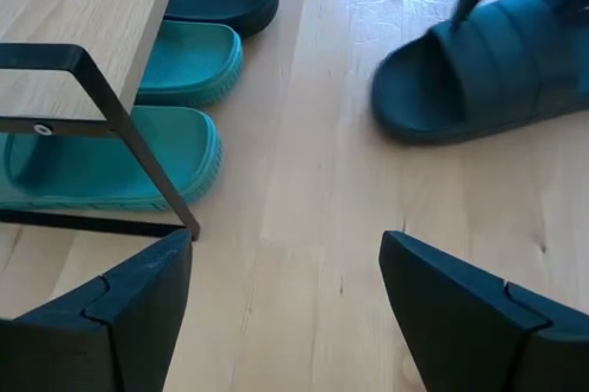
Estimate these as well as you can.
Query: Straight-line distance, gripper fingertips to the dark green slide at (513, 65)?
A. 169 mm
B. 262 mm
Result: B. 262 mm
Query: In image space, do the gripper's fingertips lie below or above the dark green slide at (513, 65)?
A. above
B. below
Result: B. below
